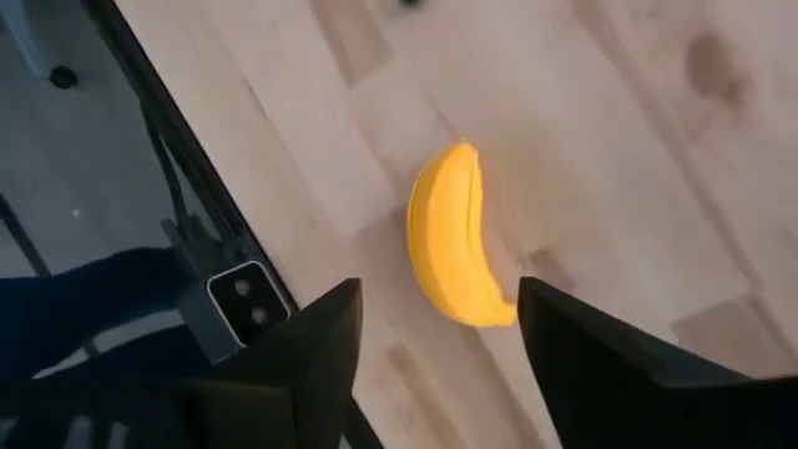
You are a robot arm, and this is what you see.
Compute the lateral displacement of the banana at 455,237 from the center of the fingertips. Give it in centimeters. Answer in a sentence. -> Taken left-right from the claw, the banana at 455,237 is located 1.2 centimeters to the right.
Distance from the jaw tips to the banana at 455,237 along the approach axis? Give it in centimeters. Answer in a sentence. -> Ignoring sideways offset, the banana at 455,237 is ahead of the fingertips along the gripper's axis by 8.1 centimeters.
